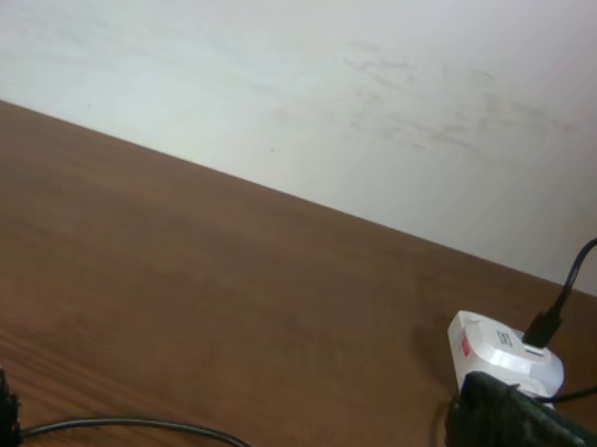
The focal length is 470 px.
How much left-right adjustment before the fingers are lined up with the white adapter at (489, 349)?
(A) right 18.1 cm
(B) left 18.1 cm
(A)
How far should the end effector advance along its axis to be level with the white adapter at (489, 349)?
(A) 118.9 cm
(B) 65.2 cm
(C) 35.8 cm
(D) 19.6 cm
(D)
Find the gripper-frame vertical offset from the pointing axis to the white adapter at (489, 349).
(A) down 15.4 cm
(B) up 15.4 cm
(A)
